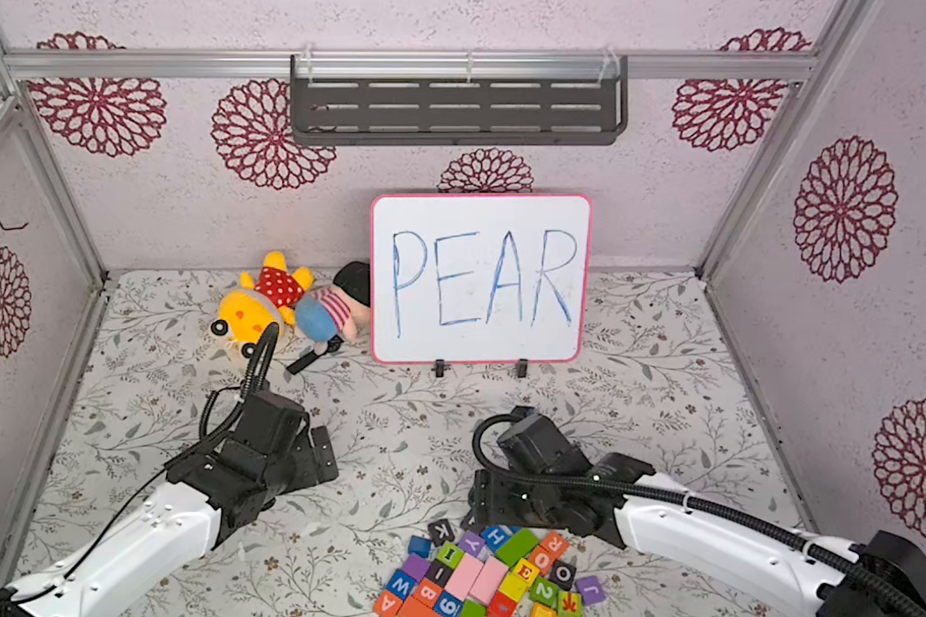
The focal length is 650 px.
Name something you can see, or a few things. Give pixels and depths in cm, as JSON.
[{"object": "yellow E block", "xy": [516, 584], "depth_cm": 84.7}, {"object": "orange A block", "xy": [386, 605], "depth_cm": 83.5}, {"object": "blue W block", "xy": [400, 584], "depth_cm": 85.7}, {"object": "purple block right end", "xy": [591, 589], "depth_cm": 85.1}, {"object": "orange R block", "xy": [553, 546], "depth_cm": 88.7}, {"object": "pink rectangular block", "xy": [475, 579], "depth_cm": 85.8}]
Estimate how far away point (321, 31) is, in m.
0.926
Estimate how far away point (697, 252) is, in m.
1.238
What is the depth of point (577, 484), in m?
0.635
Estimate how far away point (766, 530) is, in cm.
50.5
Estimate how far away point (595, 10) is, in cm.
90.8
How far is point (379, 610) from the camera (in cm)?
83.8
